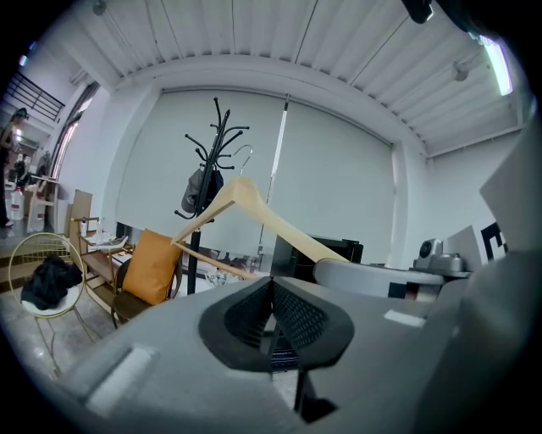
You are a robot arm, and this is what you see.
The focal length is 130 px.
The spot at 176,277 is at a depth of 737 mm.
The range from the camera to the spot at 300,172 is 1205 mm.
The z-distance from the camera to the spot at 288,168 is 1190 mm.
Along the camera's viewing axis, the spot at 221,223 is 1084 mm out.
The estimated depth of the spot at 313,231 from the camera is 1202 mm.
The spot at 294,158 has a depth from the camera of 1202 mm.
